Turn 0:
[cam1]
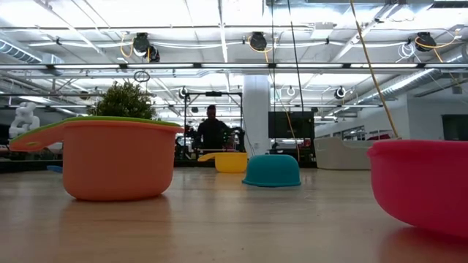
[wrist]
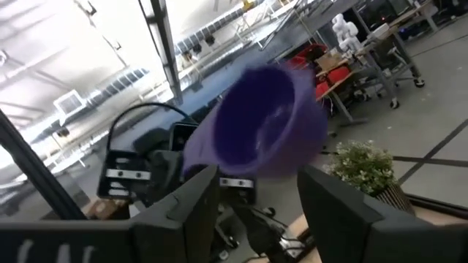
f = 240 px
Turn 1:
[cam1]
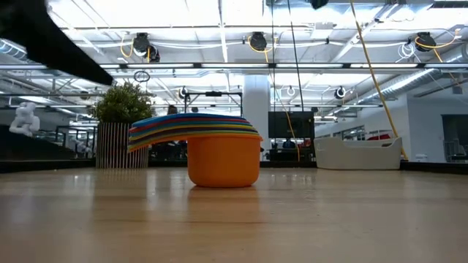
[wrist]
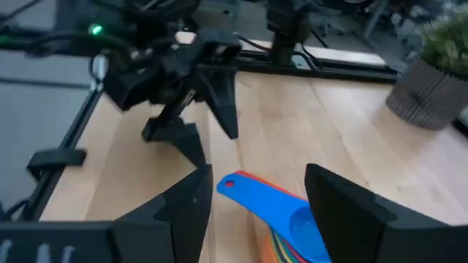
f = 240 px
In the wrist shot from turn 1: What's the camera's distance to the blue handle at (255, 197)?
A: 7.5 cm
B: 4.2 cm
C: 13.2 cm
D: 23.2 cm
D
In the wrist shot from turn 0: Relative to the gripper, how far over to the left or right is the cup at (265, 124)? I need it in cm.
0.8 cm to the right
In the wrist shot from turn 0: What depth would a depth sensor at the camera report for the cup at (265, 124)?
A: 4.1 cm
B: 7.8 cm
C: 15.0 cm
C
